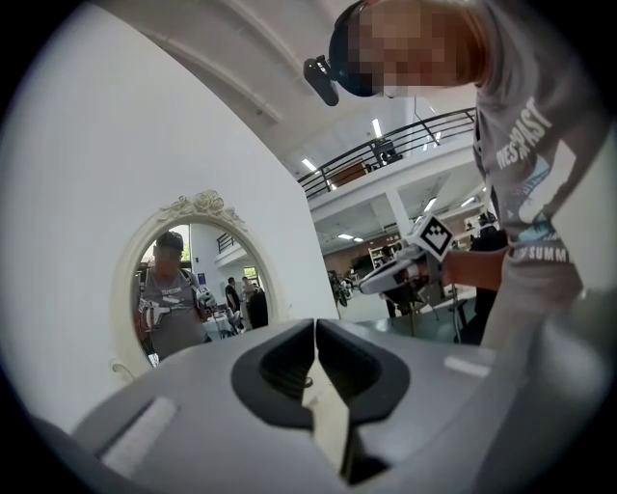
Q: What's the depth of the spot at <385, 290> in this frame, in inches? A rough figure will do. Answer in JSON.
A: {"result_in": 10}
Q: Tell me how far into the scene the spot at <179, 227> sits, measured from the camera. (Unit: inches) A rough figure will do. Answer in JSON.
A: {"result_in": 14}
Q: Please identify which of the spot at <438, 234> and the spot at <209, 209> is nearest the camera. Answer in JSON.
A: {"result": "spot at <438, 234>"}
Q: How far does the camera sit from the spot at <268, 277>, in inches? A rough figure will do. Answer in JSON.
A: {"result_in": 23}
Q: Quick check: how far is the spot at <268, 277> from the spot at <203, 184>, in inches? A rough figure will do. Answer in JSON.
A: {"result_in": 17}
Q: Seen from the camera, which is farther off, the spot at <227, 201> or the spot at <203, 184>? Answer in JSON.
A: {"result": "spot at <227, 201>"}
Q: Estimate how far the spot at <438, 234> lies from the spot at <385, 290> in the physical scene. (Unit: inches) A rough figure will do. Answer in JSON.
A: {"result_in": 6}
